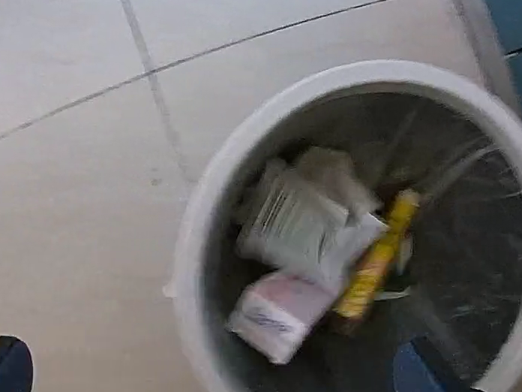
With an aperture of 20 mm, is the gripper wide enough for the white-pink box @ (274,311)? no
relative to the yellow box @ (376,258), is the white-pink box @ (274,311) left or right in the picture? left
I'm trying to figure out the layout here. Is the round white trash bin @ (199,284) on the left or the right of the yellow box @ (376,258) in the photo? left
